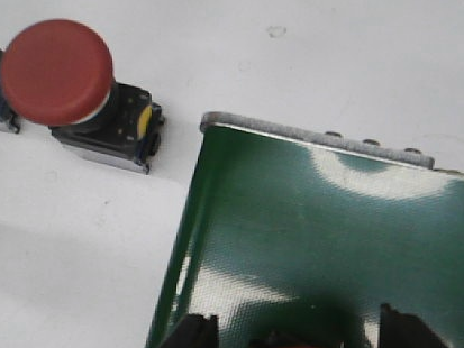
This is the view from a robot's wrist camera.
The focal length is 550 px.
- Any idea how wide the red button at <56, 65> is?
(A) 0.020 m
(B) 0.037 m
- (B)
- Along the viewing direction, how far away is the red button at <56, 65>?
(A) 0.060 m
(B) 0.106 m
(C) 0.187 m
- (C)
